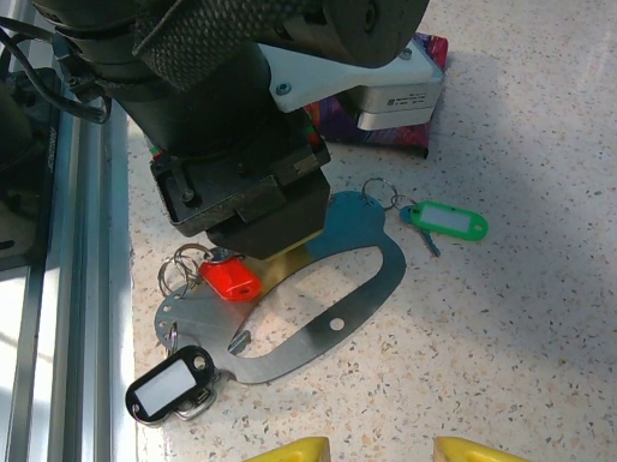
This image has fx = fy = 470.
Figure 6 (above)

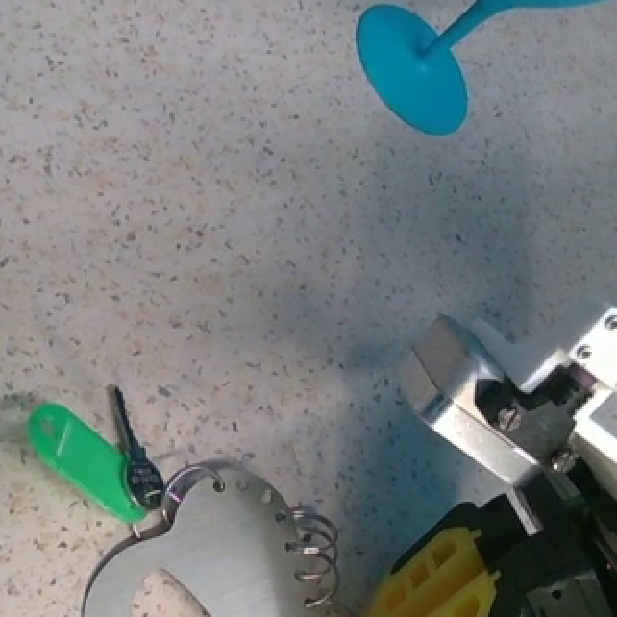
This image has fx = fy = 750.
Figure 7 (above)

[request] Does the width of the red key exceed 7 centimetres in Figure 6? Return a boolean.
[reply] False
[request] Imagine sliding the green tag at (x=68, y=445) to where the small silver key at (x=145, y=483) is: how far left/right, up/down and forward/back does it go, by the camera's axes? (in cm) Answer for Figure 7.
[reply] 2.1 centimetres to the right / 1.3 centimetres down / 1.5 centimetres forward.
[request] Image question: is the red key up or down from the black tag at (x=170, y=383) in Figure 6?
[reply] Up.
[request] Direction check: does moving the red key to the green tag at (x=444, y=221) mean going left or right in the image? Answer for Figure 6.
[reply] Right.
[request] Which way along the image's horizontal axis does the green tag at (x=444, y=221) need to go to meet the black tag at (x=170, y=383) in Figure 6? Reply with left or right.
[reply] Left.
